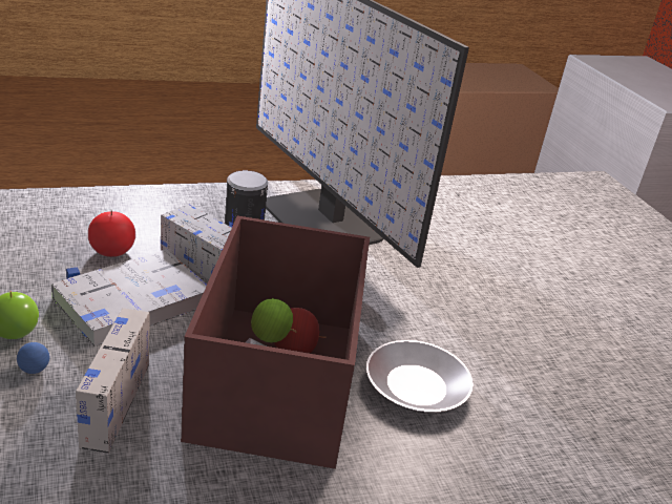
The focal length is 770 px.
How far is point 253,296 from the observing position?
1212 mm

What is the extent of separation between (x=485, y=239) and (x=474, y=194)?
197mm

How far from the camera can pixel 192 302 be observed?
3.970 ft

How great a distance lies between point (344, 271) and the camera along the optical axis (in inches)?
46.14

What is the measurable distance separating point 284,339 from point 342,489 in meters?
0.24

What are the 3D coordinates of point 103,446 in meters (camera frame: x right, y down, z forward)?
(-0.286, 0.239, 0.942)

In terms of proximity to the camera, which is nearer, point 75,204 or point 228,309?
point 228,309

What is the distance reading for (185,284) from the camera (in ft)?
4.02

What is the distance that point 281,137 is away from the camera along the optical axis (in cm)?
158.9

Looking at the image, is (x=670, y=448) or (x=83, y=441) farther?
(x=670, y=448)

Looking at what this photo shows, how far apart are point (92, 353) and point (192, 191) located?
0.53 metres

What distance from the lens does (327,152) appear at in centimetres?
144.8

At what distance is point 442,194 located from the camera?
168.8cm

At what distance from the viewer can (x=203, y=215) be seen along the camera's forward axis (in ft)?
4.38

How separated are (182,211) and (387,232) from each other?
35.8 centimetres

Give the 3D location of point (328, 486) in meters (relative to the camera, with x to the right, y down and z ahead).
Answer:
(-0.010, 0.288, 0.951)

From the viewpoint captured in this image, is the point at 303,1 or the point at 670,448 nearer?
the point at 670,448
